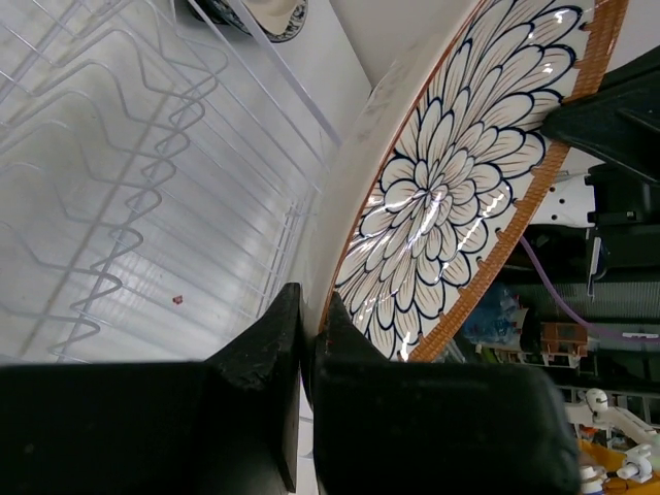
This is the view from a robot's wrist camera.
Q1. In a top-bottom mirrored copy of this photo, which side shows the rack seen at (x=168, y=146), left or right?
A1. Left.

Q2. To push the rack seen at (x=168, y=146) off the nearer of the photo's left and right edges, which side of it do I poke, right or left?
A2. Right.

